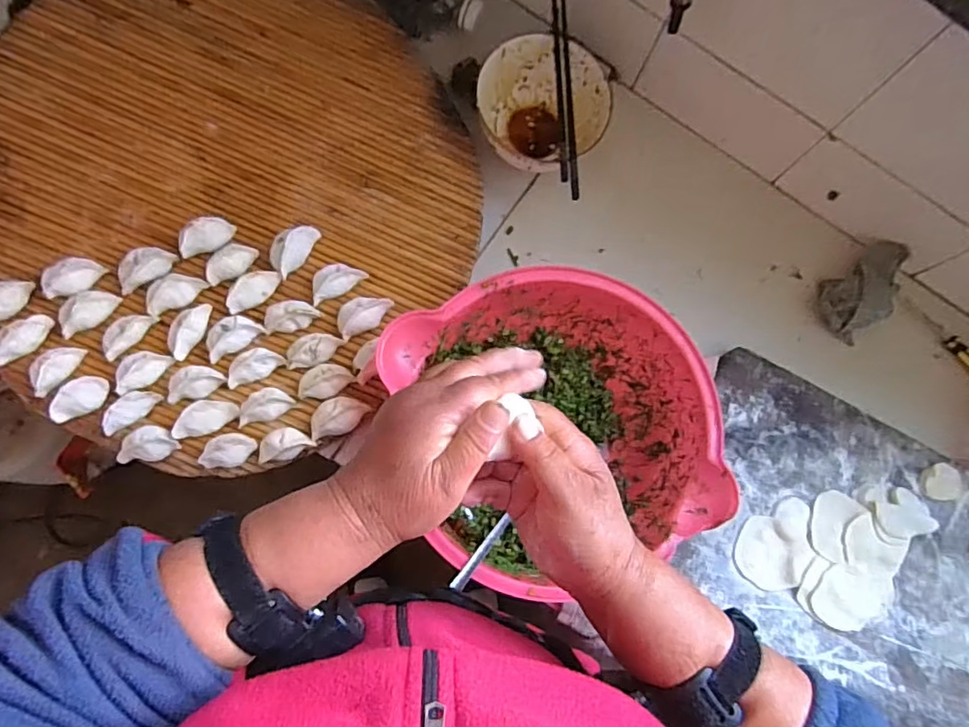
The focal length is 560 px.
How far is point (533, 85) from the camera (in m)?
0.572
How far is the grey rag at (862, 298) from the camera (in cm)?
63.6
